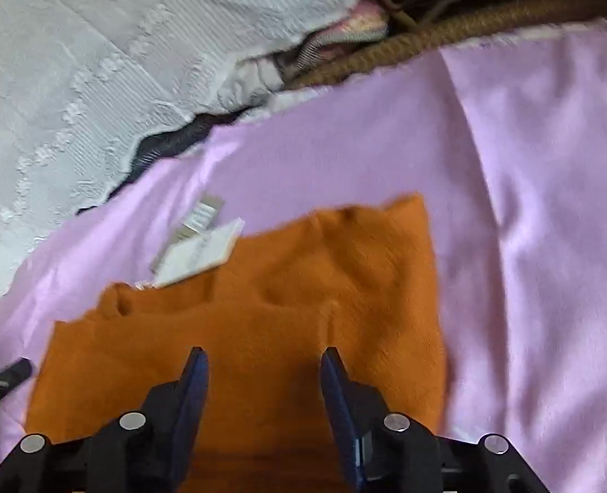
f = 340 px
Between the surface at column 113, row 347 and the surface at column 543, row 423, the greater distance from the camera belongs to the surface at column 113, row 347.
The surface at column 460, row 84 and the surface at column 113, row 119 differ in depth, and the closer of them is the surface at column 460, row 84.
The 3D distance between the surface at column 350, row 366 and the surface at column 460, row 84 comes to 199 millimetres.
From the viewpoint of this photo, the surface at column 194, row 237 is 283 millimetres away.
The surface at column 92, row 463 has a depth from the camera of 52 millimetres.
